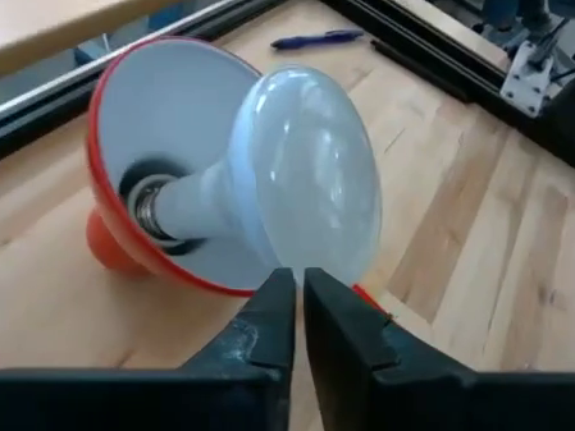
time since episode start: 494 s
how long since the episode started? It's been 494 s since the episode started.
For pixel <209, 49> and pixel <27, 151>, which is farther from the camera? pixel <27, 151>
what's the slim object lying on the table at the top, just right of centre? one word pen
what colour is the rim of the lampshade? red
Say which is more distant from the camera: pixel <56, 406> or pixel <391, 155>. pixel <391, 155>
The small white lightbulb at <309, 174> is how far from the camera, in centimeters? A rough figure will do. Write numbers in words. fifteen centimetres
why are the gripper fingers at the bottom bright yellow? The gripper fingers are black, not yellow.
